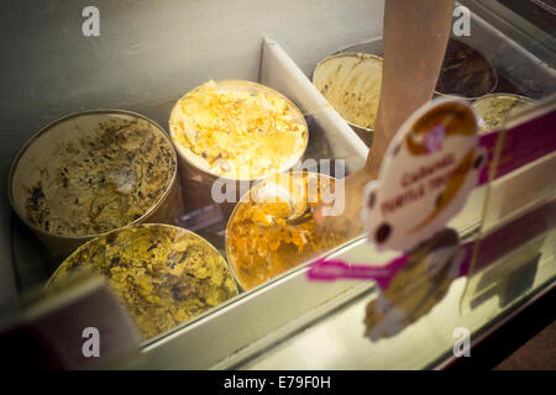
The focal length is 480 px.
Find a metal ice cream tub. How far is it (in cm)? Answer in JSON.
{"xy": [94, 178], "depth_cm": 68.6}
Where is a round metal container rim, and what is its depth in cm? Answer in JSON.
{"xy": [136, 226], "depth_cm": 61.9}
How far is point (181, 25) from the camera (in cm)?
69.8
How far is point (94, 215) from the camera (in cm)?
65.3
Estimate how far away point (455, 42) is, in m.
0.89
